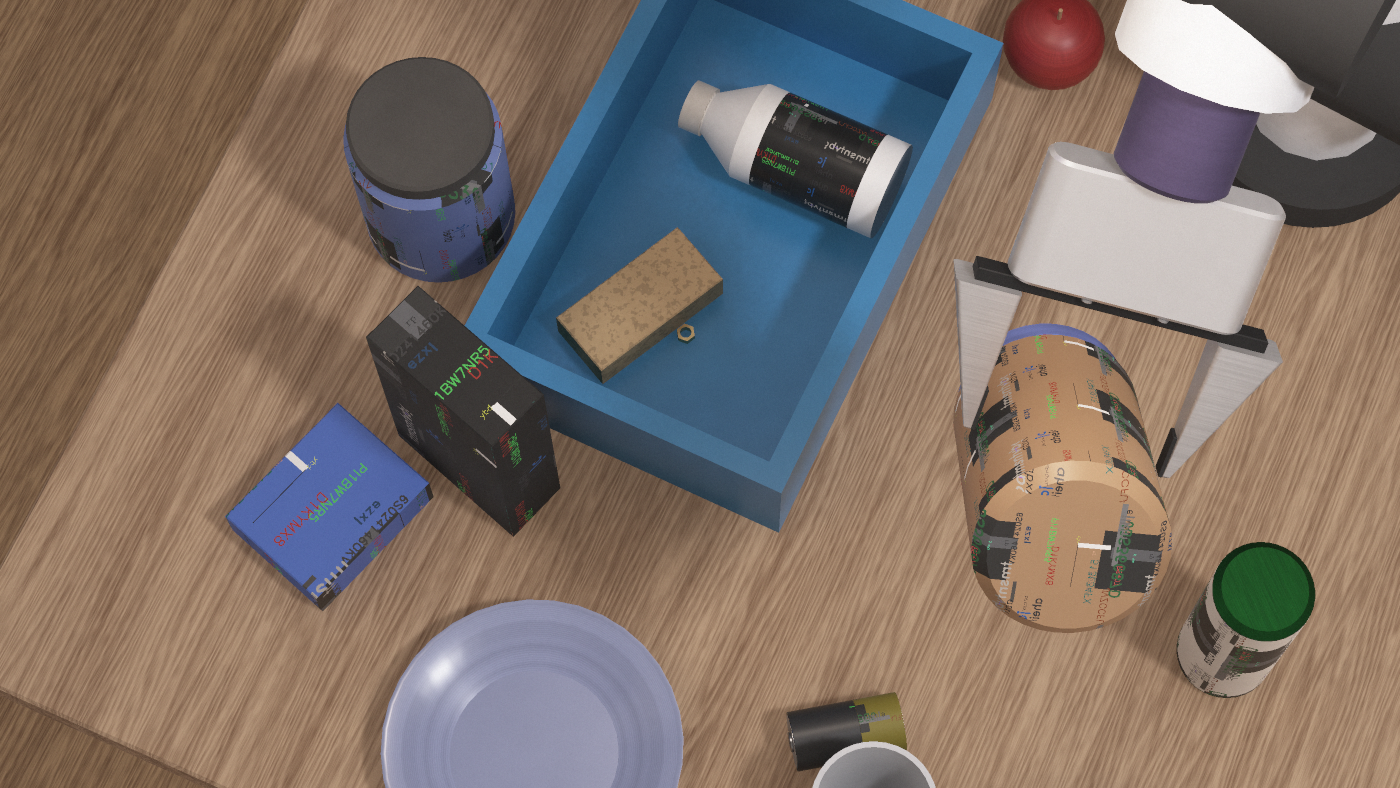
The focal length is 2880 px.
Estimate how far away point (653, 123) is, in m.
1.719
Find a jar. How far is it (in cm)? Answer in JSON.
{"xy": [430, 169], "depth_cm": 156.9}
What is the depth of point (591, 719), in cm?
159.8
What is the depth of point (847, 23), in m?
1.692
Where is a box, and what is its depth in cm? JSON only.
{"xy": [640, 305], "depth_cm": 165.5}
